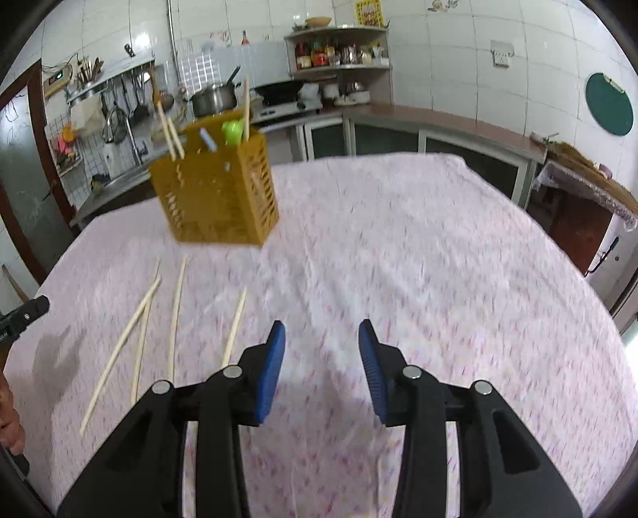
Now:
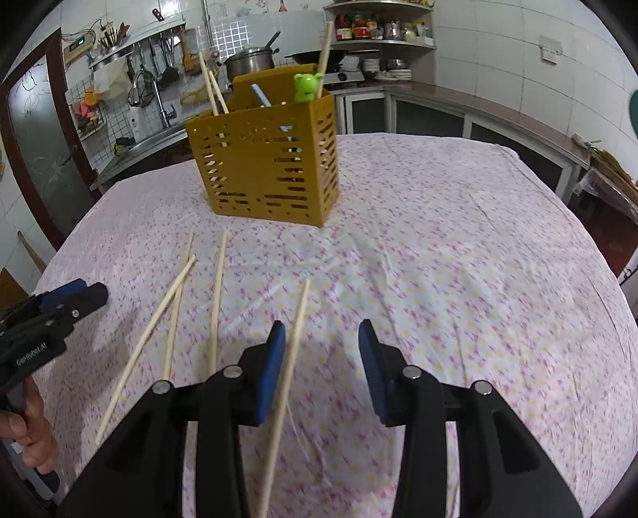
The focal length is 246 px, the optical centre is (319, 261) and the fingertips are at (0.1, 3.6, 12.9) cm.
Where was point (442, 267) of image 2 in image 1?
[360, 269]
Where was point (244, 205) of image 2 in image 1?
[199, 232]
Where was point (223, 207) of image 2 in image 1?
[184, 235]
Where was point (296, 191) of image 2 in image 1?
[236, 218]
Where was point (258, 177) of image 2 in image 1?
[207, 209]
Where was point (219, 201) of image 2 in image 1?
[180, 231]
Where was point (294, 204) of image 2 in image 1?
[236, 229]
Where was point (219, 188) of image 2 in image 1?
[179, 220]
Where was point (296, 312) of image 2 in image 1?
[234, 314]
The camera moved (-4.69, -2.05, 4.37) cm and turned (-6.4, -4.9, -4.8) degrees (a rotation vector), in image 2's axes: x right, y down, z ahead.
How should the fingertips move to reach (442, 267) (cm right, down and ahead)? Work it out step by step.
Same point in image 1: (360, 269)
Lens distortion: too large to triangulate
Estimated depth ≈ 20.3 cm
Right of the camera ≈ 11.1 cm
Down from the camera ≈ 0.5 cm
Offset = (right, down, depth) - fingertips = (11.1, 0.5, 20.3) - (0.1, 3.6, 12.9) = (11.0, -3.1, 7.4) cm
Between the fingers? no
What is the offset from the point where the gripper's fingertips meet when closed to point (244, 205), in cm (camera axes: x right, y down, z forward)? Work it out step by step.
Same point in image 1: (199, 232)
Lens distortion: too large to triangulate
Estimated depth ≈ 27.5 cm
Right of the camera ≈ -8.9 cm
Down from the camera ≈ -6.7 cm
Offset = (right, down, depth) - fingertips = (-8.9, -6.7, 27.5) - (0.1, 3.6, 12.9) = (-9.0, -10.3, 14.6) cm
Between the fingers? no
